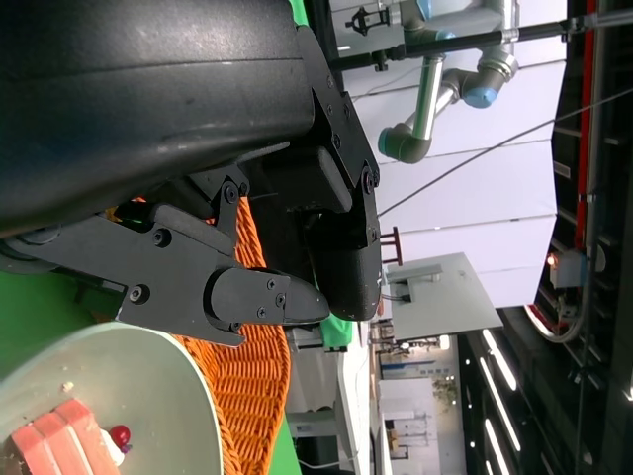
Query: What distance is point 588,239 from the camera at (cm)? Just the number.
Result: 370
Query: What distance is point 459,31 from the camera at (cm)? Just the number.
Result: 139
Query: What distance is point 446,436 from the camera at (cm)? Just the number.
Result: 525
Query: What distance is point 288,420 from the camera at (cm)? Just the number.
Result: 124
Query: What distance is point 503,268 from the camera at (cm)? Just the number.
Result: 213
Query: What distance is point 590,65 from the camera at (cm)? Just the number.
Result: 325
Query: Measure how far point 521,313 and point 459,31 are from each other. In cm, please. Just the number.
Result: 486
